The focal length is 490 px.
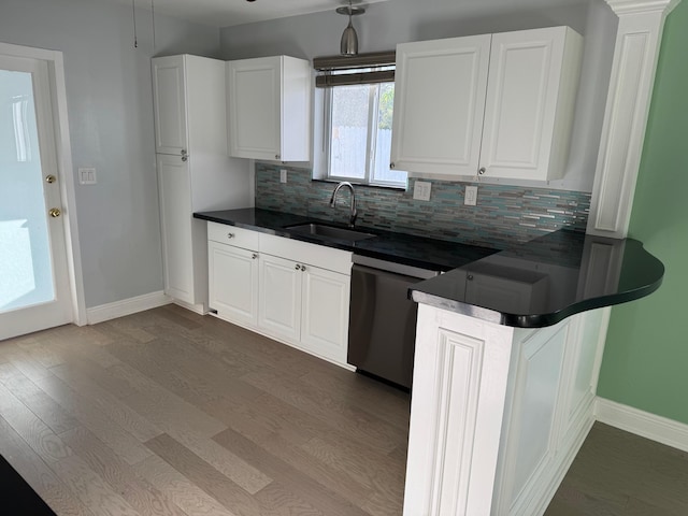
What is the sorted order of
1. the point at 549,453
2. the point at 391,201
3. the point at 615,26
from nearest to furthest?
1. the point at 549,453
2. the point at 615,26
3. the point at 391,201

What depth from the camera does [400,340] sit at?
2.75 meters

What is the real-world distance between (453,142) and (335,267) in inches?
39.4

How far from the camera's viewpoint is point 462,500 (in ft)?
5.16

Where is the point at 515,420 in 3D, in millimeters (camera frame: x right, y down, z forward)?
(546, 519, 1551)

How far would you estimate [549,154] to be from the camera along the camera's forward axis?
2.39 meters

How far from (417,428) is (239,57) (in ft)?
11.4

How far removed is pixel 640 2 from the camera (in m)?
2.16

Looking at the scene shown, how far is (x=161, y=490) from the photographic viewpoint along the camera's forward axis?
80.1 inches

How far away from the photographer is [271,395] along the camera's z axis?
2820mm

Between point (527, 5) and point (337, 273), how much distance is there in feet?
5.99

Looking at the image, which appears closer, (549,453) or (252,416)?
(549,453)

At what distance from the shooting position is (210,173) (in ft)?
12.6

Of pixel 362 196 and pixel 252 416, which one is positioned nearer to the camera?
pixel 252 416

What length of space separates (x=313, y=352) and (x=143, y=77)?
249cm

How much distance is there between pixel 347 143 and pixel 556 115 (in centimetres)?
162

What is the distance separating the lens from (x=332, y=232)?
3.61 m

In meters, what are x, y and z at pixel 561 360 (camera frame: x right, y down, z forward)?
(0.87, 0.41, 1.94)

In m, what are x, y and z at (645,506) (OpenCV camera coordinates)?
(1.29, 1.06, 2.07)

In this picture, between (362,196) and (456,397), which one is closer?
(456,397)

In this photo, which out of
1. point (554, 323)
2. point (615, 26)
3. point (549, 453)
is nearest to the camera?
point (554, 323)

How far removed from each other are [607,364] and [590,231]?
2.50 ft

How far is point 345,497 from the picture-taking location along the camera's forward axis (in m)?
2.04
